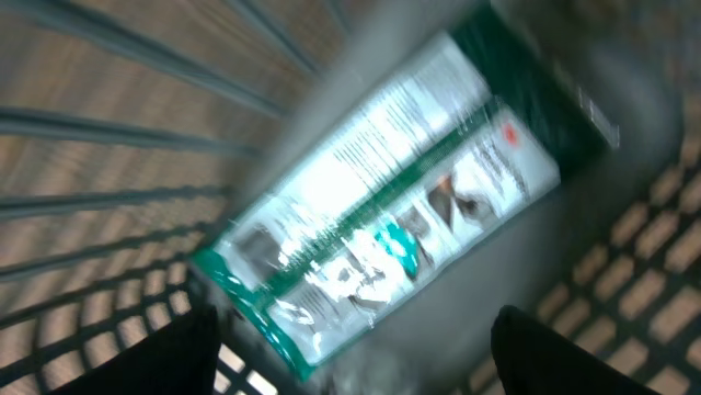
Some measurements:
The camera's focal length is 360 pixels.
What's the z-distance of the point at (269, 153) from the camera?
About 0.272 meters
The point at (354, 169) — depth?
About 0.269 meters
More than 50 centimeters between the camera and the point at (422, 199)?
No
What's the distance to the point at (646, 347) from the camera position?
About 0.175 meters
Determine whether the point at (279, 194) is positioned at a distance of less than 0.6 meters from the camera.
Yes
